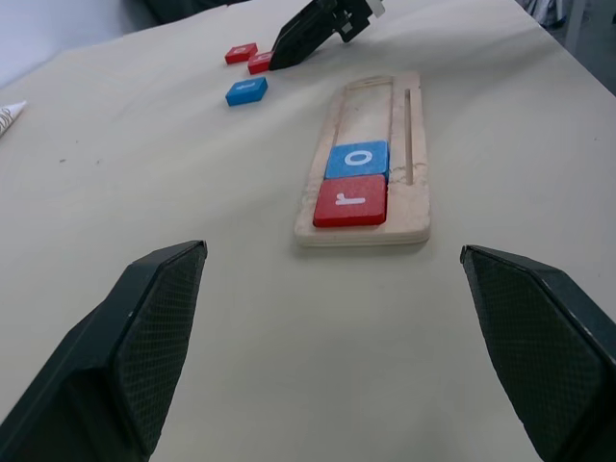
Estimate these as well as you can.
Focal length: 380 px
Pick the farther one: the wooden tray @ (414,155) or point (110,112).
point (110,112)
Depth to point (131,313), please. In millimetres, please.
about 63 mm
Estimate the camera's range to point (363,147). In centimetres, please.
about 22.2 cm
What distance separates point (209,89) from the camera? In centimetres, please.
about 41.8 cm
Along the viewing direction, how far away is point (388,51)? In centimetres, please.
about 35.5 cm
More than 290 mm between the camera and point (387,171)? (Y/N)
N
